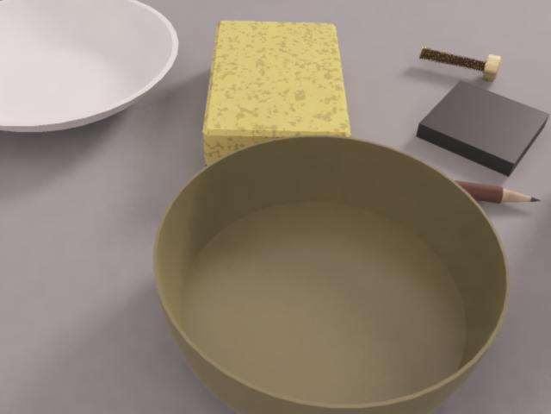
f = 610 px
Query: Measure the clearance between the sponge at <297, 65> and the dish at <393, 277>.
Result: ~16 mm.
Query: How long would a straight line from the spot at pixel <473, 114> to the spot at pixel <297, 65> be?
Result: ~97 mm.
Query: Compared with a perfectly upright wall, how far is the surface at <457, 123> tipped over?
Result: ~90°.
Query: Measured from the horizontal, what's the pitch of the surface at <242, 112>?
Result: ~0°.
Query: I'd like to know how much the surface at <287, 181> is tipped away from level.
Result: ~77°.
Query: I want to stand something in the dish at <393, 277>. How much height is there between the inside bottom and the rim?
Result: ~33 mm.
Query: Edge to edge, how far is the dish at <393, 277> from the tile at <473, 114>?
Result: ~65 mm.
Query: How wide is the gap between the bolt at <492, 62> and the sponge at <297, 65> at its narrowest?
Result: ~53 mm.
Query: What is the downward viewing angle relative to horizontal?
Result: ~45°.
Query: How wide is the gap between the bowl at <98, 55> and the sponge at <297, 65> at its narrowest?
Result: ~20 mm.
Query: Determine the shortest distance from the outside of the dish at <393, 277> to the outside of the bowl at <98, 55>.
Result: ~77 mm.
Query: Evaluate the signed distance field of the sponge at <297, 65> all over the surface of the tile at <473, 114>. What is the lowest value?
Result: ~41 mm.
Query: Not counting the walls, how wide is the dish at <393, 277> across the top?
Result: ~121 mm.
